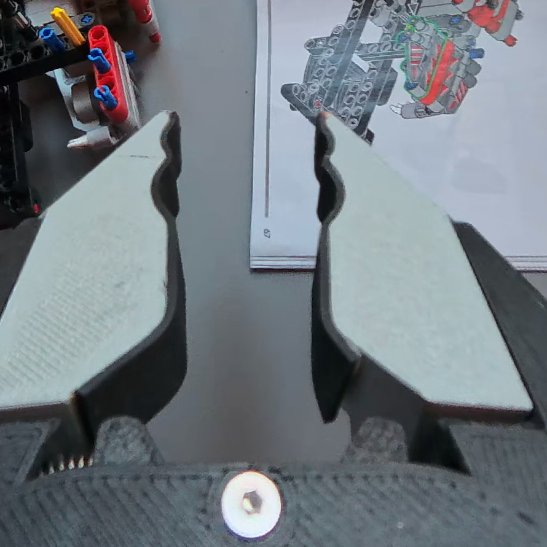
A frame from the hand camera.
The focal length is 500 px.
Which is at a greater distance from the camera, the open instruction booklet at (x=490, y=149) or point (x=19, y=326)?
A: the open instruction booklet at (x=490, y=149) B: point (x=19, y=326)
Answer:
A
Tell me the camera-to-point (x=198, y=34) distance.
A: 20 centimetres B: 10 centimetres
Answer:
A
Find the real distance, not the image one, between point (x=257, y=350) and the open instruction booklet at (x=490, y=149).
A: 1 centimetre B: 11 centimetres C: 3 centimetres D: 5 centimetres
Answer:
B
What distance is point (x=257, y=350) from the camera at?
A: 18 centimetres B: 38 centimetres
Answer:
A
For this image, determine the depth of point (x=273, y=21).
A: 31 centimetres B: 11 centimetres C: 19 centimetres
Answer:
C
